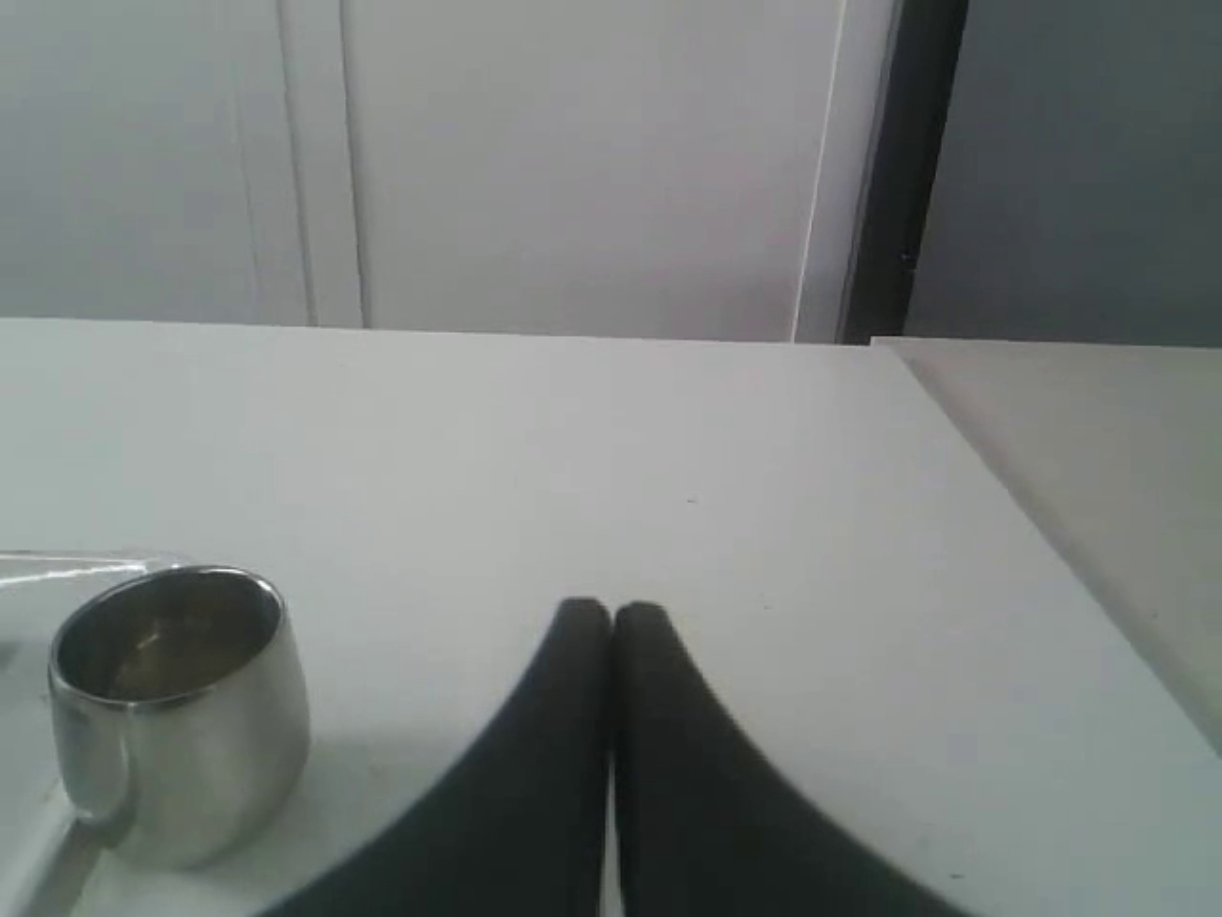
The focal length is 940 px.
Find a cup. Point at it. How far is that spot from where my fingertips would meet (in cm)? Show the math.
Where the fingertips would meet: pixel (604, 665), depth: about 12.0 cm
Cup: pixel (182, 709), depth: about 28.5 cm
Forward = object depth - fingertip depth = 28.5 - 12.0 = 16.5 cm
Right of the fingertips: about -12.7 cm
Down from the fingertips: about 5.6 cm
Straight-line distance = sqrt(forward^2 + right^2 + down^2) = sqrt(16.5^2 + (-12.7)^2 + 5.6^2) = 21.6 cm
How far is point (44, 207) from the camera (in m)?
0.88
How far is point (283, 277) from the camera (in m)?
0.91
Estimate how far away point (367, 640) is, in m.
0.43
